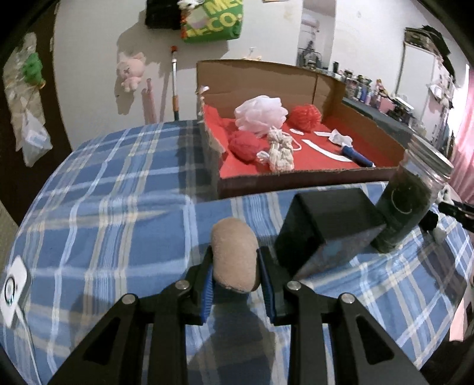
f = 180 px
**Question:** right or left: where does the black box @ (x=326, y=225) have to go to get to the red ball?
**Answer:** left

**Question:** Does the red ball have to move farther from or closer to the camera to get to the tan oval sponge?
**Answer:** closer

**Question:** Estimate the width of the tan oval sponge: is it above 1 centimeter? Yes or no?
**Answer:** yes

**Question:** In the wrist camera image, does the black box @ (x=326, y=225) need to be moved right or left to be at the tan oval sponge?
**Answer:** left

